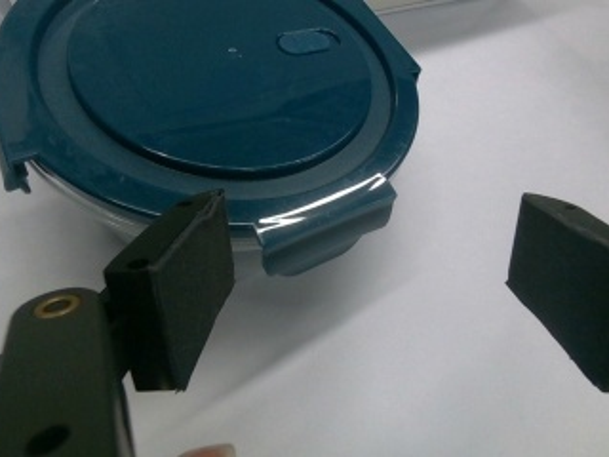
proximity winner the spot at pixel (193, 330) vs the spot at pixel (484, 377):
spot at pixel (193, 330)
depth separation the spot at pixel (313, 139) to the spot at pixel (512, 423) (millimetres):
29
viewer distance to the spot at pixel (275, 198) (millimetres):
128
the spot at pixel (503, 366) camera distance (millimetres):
184
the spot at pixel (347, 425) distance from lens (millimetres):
160
